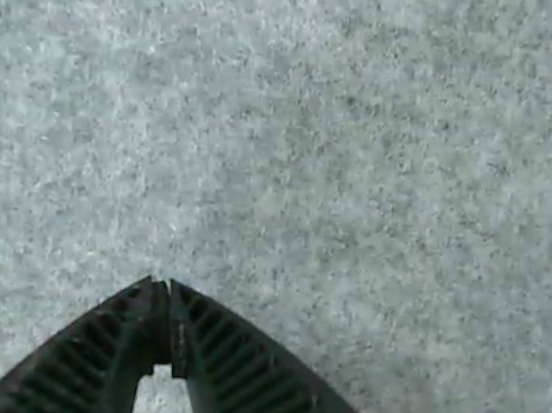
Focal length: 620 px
Q: Give the depth of the spot at pixel (507,87) relative to the camera. I need it in metres. Number only.
A: 0.157
Q: If I'm looking through this camera, how far away is the spot at pixel (198,217) in metres? Number only.
A: 0.144
Q: Given the spot at pixel (496,265) and the spot at pixel (124,394), return the one farther from the camera.
A: spot at pixel (496,265)
Q: How far does the camera sit from the spot at pixel (79,330) in metres? Number only.
A: 0.109
Q: How far does the spot at pixel (375,210) lie from the point of view of this shot in metres? Number only.
A: 0.152
